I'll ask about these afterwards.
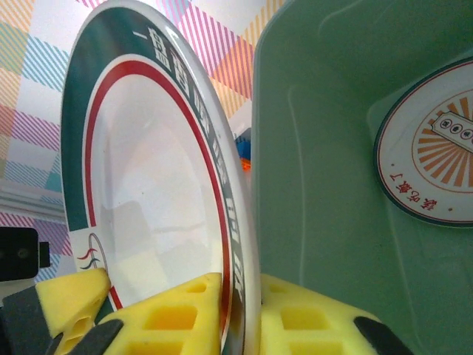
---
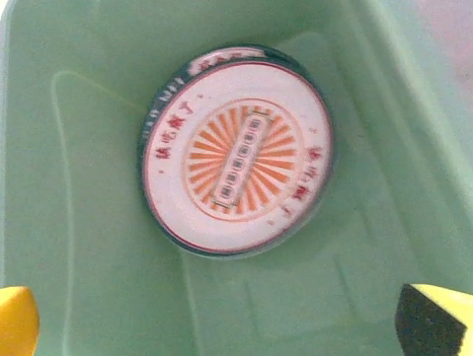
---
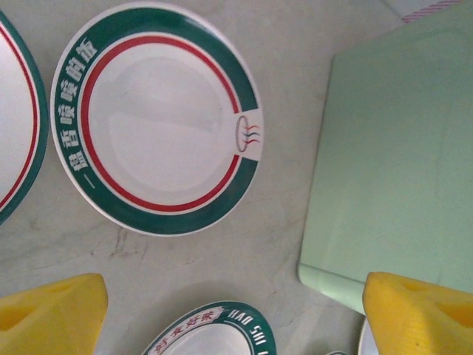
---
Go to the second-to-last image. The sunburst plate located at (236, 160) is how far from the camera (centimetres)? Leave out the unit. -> 34.5
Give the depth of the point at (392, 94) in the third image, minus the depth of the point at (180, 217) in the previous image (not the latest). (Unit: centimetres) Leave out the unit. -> -5.1
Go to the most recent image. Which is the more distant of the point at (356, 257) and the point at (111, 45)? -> point at (356, 257)
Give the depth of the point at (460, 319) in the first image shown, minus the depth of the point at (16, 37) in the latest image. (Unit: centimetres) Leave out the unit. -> 9.3
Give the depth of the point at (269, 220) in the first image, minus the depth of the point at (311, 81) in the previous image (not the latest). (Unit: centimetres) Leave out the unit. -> -9.0
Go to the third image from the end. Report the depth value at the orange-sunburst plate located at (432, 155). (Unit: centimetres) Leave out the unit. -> 31.0
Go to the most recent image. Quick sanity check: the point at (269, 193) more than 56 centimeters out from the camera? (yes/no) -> No
